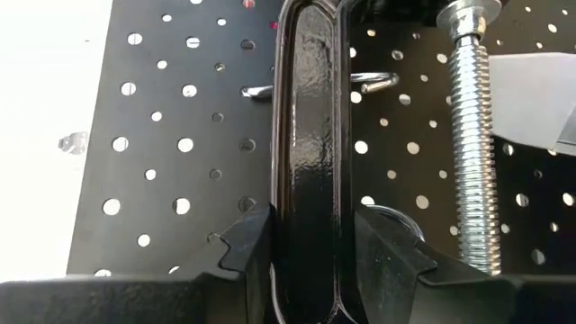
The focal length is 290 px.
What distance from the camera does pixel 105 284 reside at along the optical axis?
0.112ft

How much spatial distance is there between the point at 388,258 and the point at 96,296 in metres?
0.062

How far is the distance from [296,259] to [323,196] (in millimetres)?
23

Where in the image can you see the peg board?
(172, 135)

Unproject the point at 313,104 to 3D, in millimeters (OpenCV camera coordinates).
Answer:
(8, -22, 106)

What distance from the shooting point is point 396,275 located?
0.232ft

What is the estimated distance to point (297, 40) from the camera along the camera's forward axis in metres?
0.108

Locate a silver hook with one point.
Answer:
(256, 90)

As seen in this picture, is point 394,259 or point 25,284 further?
point 394,259

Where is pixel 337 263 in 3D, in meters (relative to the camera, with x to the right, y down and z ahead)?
(0.016, 0.033, 0.097)

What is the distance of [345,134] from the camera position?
0.341 ft

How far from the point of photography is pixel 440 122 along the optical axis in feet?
0.589

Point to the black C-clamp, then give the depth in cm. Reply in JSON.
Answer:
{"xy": [308, 153], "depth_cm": 10.3}

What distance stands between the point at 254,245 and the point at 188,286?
0.035 m

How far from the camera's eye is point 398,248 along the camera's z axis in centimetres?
7.0

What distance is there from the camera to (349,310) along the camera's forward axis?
3.74 inches

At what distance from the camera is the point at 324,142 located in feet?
0.339

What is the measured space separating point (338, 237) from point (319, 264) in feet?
0.036

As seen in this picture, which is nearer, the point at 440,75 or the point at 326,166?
the point at 326,166

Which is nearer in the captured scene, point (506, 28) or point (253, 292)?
point (253, 292)
